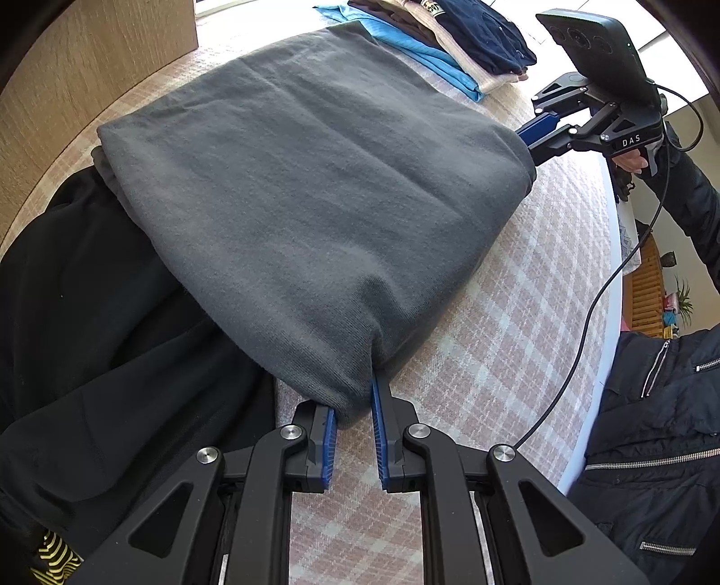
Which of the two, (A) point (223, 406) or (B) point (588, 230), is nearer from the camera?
(A) point (223, 406)

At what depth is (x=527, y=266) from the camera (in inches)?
8.04

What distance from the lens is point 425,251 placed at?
130 millimetres

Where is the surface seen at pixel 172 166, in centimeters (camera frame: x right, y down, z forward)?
(-10.2, -7.5, 11.6)

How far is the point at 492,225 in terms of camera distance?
0.145 m

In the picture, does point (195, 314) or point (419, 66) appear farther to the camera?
point (419, 66)

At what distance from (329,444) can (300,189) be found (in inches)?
4.41

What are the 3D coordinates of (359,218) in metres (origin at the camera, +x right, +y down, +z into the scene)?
(0.002, -0.040, 0.129)

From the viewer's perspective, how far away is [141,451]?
0.097 metres

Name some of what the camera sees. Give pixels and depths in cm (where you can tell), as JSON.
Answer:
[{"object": "cable", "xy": [593, 306]}, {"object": "pink plaid tablecloth", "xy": [517, 338], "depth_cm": 18.5}, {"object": "wooden panel", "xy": [90, 67]}, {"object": "black garment", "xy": [90, 315]}, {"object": "folded grey garment", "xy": [314, 179], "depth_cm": 12.9}]

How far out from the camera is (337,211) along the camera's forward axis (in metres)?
0.127

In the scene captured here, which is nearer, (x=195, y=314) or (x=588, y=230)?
(x=195, y=314)

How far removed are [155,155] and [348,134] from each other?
0.387 ft

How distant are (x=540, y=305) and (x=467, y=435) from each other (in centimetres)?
12.7

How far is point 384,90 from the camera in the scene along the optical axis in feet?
0.543

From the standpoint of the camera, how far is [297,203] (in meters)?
0.124

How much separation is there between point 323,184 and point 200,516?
13.9cm

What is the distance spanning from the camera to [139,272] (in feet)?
0.393
